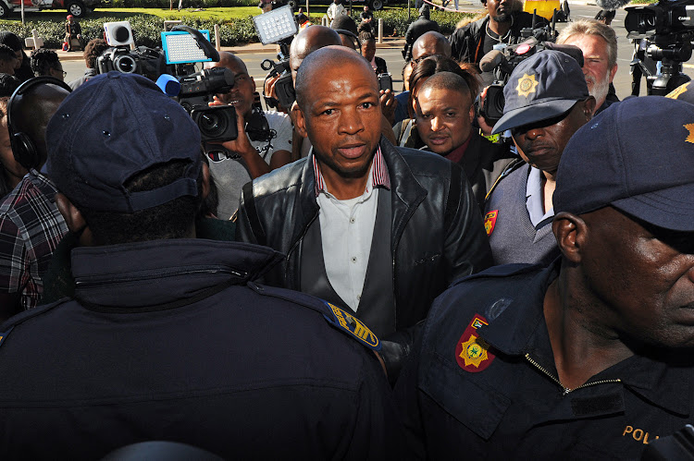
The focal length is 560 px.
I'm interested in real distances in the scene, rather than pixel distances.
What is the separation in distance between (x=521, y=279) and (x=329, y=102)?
1.16m

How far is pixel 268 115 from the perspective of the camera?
13.1 feet

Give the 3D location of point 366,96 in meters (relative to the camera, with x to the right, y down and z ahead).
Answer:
(0.09, -0.58, 2.42)

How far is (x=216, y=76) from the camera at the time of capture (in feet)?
10.8

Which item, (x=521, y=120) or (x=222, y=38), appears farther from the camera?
(x=222, y=38)

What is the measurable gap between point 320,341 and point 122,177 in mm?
605

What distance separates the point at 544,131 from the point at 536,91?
0.19m

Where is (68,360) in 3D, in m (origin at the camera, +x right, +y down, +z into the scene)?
(-0.61, 0.29, 1.23)

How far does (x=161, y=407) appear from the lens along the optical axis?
1199 millimetres

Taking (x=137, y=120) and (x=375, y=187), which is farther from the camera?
(x=375, y=187)

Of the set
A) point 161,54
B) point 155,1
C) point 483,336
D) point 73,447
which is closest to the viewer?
point 73,447

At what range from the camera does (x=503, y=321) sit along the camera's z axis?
1.53 meters

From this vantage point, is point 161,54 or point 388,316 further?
point 161,54

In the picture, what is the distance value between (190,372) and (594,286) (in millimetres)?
955

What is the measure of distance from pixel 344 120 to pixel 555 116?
937mm

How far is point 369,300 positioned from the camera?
2307 mm

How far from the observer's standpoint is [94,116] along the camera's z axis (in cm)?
136

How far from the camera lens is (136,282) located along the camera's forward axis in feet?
4.11

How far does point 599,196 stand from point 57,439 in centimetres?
130

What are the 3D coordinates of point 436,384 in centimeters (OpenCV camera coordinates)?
(25, 43, 157)

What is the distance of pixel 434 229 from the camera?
2.33m

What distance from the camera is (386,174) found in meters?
2.44

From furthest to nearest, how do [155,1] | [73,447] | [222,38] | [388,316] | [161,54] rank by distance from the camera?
[155,1], [222,38], [161,54], [388,316], [73,447]
